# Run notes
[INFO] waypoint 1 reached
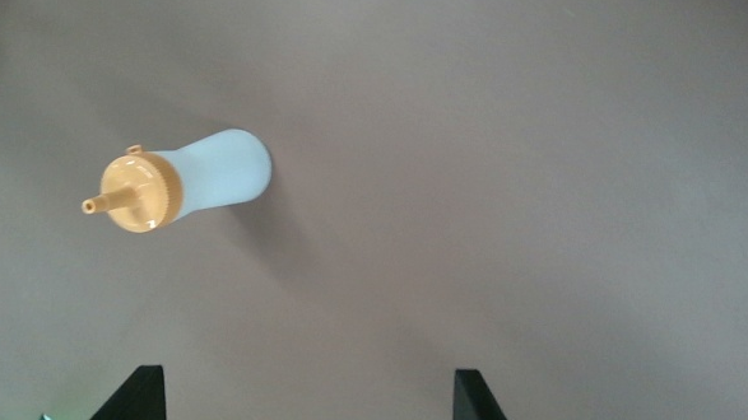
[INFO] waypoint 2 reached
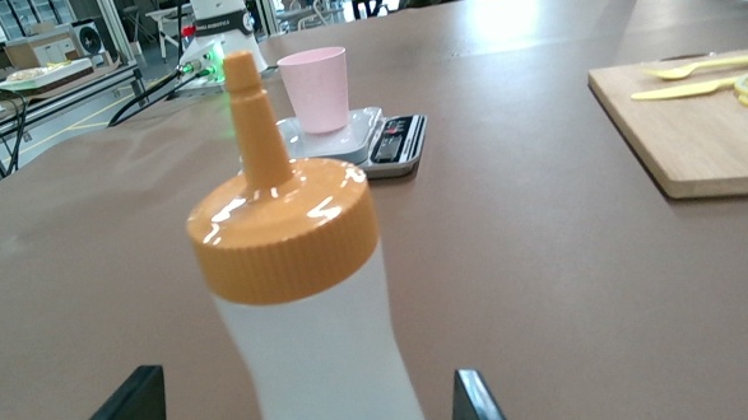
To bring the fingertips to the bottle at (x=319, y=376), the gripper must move 0.3cm right, 1.5cm up and 2.8cm back.
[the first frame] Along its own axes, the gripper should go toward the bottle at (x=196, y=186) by 9.5cm left and 4.6cm up.
